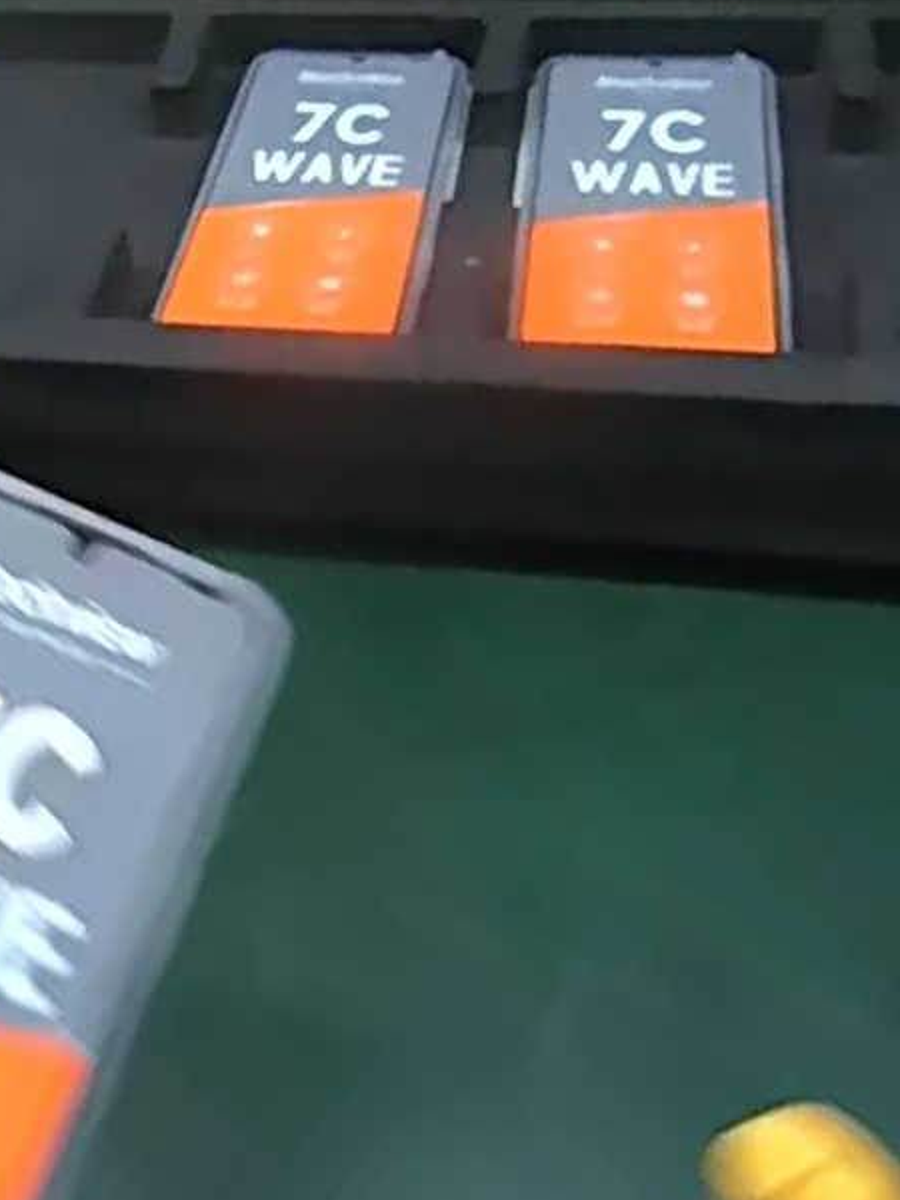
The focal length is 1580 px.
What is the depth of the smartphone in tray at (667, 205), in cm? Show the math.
Opposite edges: (650, 59), (650, 352)
Real size ≈ 9.2 cm
Size in the image = 352 - 59 = 293 px
Distance from the camera = focal length · real size / size in the image = 1580 · 9.2 / 293 = 49.6 cm
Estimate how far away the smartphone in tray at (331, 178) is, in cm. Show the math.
Opposite edges: (155, 320), (464, 65)
Real size ≈ 13.2 cm
Size in the image = √((464 - 155)² + (320 - 65)²) = 401 px
Distance from the camera = focal length · real size / size in the image = 1580 · 13.2 / 401 = 52.0 cm
